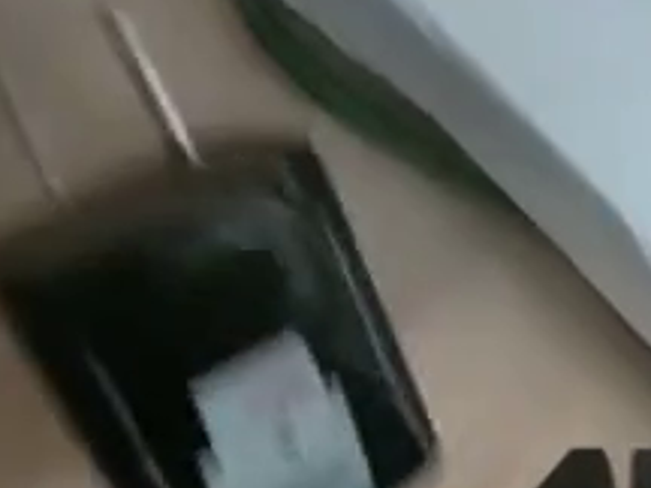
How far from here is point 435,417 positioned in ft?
0.459

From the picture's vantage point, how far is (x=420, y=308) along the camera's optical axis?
137 millimetres

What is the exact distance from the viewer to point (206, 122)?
0.404ft

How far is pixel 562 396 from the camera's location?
5.87 inches

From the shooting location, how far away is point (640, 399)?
156 millimetres

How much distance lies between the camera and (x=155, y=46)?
120 mm

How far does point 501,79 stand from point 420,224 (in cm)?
3.9

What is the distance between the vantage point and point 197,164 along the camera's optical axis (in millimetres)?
119

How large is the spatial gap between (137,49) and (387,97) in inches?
1.26

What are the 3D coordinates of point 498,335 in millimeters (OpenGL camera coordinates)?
(26, -14, -143)

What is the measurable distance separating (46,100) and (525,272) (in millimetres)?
68

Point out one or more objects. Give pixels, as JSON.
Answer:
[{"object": "black plug adapter", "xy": [209, 387]}]

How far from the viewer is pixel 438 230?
0.450ft

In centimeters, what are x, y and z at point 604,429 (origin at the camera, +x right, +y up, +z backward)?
(4.6, -3.0, -15.3)
